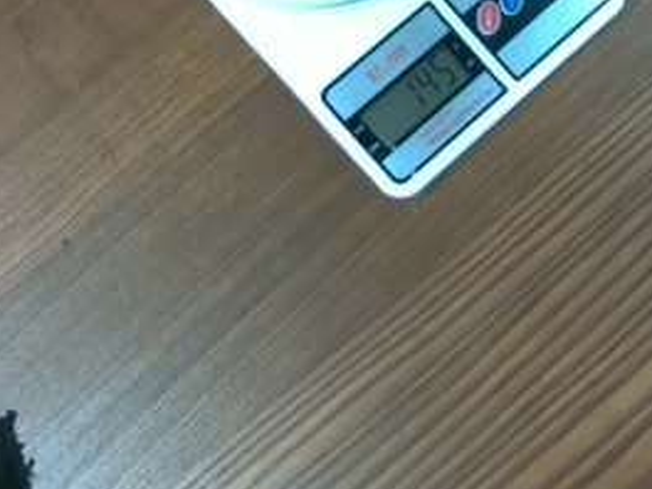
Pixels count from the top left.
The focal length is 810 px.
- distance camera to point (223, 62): 38.5 cm.
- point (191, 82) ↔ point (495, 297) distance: 17.5 cm.
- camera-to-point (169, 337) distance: 37.6 cm.
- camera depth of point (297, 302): 37.3 cm.
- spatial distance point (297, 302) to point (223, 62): 11.9 cm.
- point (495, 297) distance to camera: 36.6 cm.
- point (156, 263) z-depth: 37.9 cm.
